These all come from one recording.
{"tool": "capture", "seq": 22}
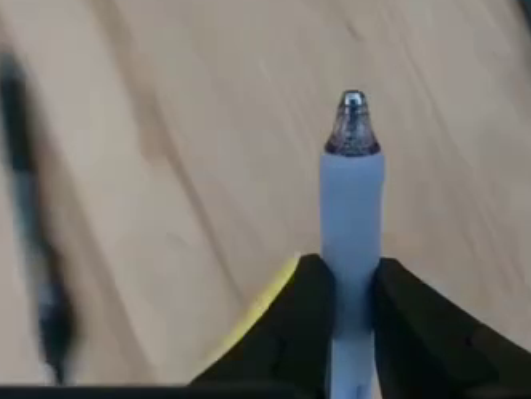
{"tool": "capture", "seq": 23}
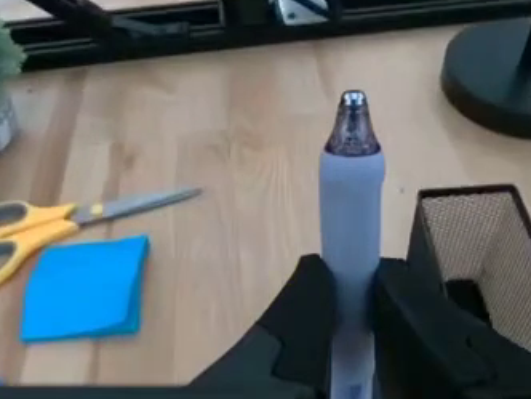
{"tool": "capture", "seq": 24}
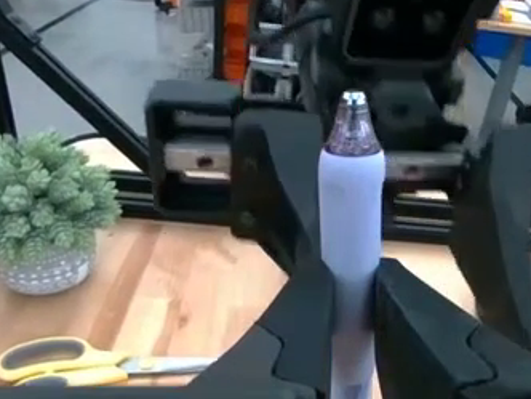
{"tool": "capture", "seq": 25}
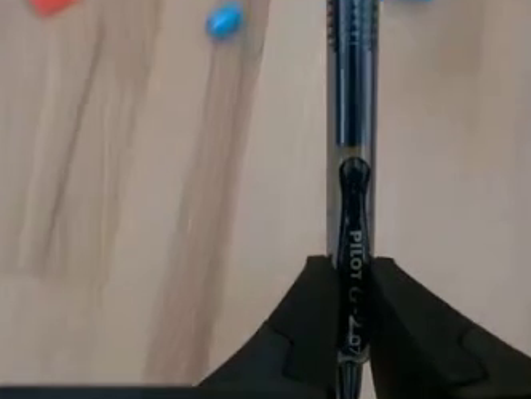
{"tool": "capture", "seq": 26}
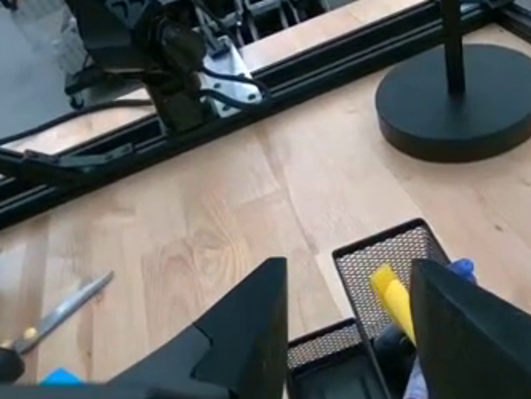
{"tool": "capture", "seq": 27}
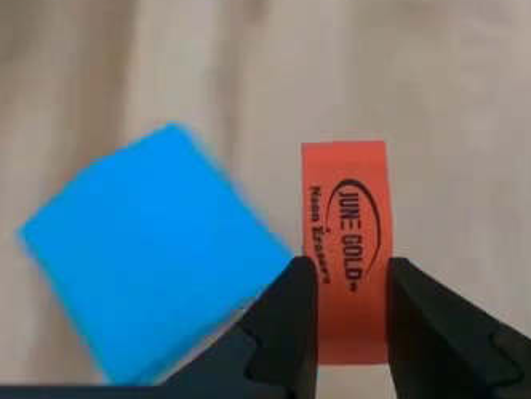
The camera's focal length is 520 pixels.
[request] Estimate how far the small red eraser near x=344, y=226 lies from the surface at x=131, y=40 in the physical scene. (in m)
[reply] Around 0.165 m, point to point.
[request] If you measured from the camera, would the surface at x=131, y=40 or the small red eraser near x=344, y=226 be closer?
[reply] The small red eraser near x=344, y=226.
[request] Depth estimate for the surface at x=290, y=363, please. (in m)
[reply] It's about 0.063 m away.
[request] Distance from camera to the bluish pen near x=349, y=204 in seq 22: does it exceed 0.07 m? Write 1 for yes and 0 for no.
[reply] 1
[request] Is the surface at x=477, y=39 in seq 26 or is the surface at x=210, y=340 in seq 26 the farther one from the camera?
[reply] My answer is the surface at x=477, y=39 in seq 26.
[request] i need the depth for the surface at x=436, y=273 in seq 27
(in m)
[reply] 0.195 m, roughly.
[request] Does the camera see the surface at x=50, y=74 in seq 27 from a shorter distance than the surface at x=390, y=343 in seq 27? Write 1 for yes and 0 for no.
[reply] 0
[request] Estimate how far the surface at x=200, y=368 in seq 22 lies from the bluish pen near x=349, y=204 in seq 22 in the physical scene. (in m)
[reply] They're about 0.133 m apart.
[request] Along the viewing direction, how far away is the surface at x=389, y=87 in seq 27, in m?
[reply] 0.219 m, roughly.
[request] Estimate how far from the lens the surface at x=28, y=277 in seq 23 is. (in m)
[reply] The camera is 0.364 m from the surface at x=28, y=277 in seq 23.
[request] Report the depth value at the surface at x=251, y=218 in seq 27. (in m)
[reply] That's 0.189 m.
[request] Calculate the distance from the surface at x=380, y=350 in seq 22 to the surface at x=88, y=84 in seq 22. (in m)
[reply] About 0.171 m, straight-line.
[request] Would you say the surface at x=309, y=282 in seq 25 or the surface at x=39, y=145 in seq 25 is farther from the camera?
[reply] The surface at x=39, y=145 in seq 25 is deeper.
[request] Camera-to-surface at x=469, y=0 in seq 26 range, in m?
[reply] 0.573 m, roughly.
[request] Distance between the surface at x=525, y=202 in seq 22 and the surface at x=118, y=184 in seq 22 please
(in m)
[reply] About 0.152 m.
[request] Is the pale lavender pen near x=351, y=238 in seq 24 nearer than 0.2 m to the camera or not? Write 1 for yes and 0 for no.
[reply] 1
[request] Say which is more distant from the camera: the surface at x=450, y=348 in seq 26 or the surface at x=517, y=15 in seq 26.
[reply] The surface at x=517, y=15 in seq 26 lies farther out.
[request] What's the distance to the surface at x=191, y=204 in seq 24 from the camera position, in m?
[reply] Somewhere near 0.214 m.
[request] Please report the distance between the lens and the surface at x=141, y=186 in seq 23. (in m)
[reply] The camera is 0.426 m from the surface at x=141, y=186 in seq 23.
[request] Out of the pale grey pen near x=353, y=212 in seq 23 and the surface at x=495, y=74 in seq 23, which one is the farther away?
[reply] The surface at x=495, y=74 in seq 23 lies farther out.
